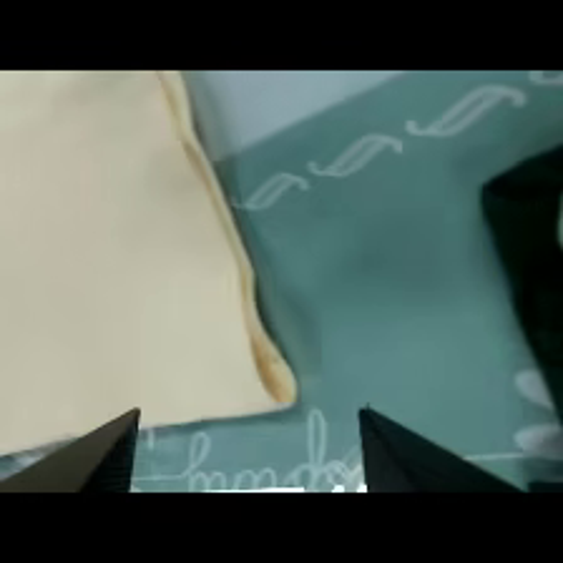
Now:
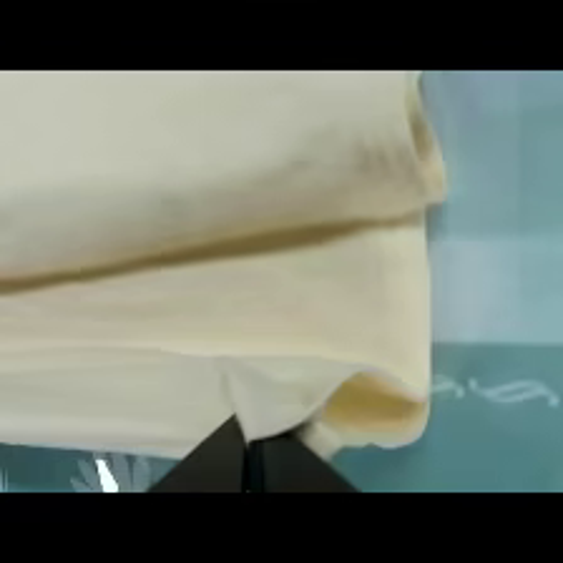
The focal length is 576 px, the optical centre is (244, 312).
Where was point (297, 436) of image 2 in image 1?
on the gripper
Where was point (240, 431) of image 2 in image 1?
on the gripper
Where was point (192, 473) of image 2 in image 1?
on the gripper
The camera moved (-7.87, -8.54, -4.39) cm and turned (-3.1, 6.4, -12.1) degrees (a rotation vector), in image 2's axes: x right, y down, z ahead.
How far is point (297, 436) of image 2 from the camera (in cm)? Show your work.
In image 1: it moves with the camera, so can't triangulate
Depth by eye ≈ 17.4 cm
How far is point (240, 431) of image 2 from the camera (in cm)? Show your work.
In image 1: it moves with the camera, so can't triangulate
Depth by eye ≈ 17.2 cm
